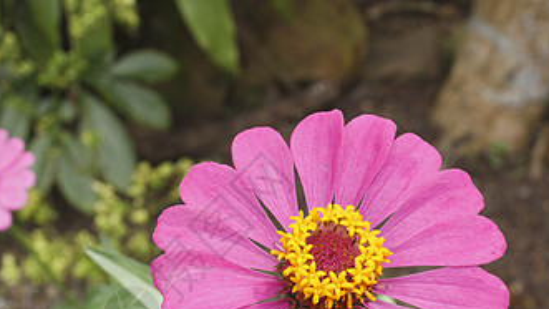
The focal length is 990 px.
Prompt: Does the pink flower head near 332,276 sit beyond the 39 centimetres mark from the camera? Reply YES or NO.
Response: NO.

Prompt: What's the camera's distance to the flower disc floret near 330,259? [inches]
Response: 7.7 inches.

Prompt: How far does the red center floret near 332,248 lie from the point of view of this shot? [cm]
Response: 19.7 centimetres.

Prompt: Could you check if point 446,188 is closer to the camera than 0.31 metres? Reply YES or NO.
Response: YES.

